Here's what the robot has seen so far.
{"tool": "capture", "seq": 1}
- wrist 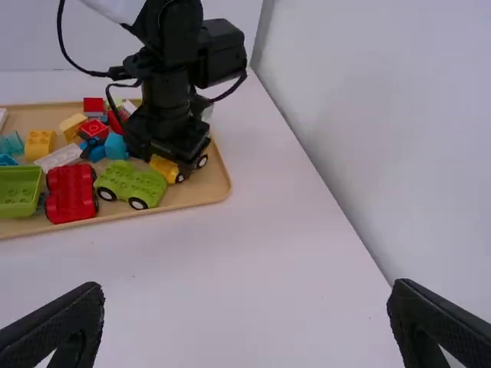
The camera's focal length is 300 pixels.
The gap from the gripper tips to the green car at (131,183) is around 38.6cm.
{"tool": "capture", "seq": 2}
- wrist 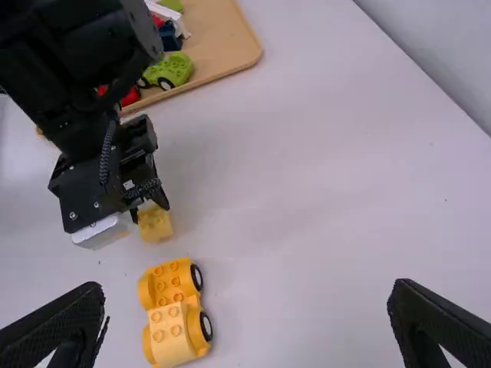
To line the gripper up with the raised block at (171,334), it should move 6.6cm left and 15.4cm down.
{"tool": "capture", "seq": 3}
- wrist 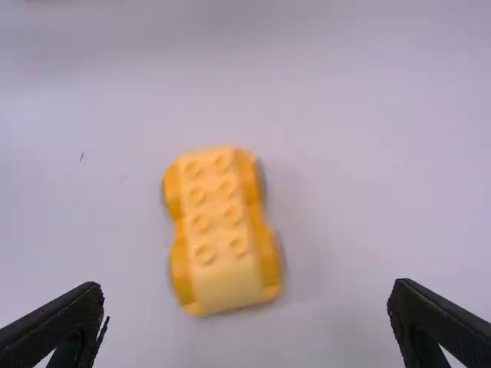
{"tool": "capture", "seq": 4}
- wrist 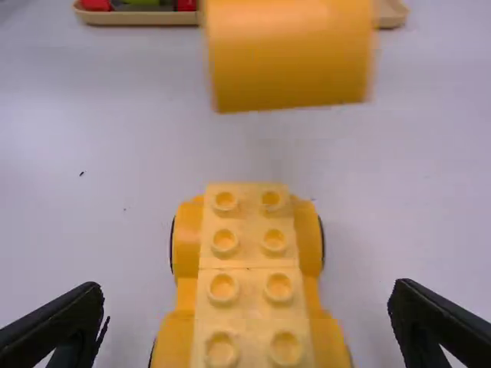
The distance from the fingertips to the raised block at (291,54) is 7.1cm.
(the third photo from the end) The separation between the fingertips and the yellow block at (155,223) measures 25.9cm.
